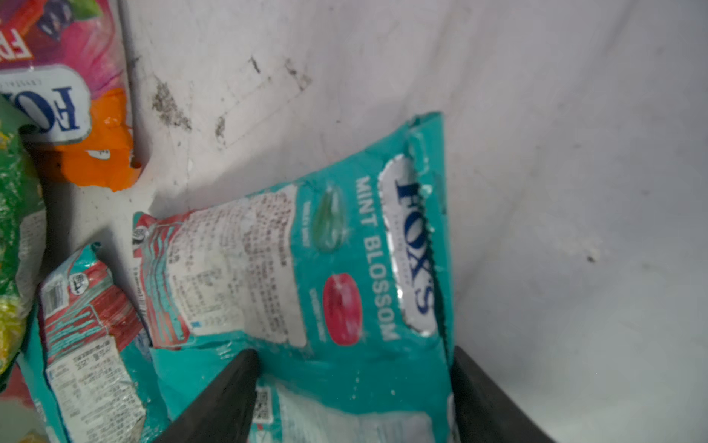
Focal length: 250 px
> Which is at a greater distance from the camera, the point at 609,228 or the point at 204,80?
The farther one is the point at 204,80.
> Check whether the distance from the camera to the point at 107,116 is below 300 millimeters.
yes
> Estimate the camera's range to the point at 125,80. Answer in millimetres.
117 millimeters.
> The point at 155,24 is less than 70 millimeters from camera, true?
no
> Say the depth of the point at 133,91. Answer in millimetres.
It's roughly 126 millimeters from the lens.
